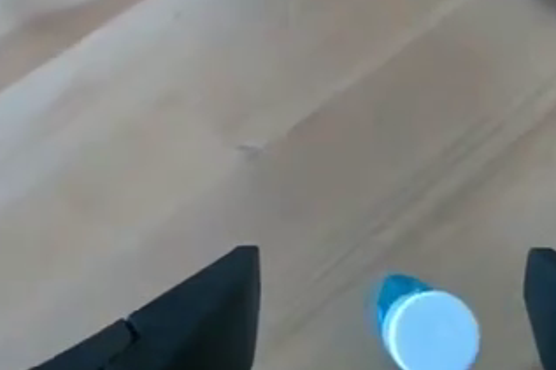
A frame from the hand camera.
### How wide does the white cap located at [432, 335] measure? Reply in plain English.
Somewhere near 0.9 inches.

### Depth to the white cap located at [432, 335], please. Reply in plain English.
Looks like 5.6 inches.

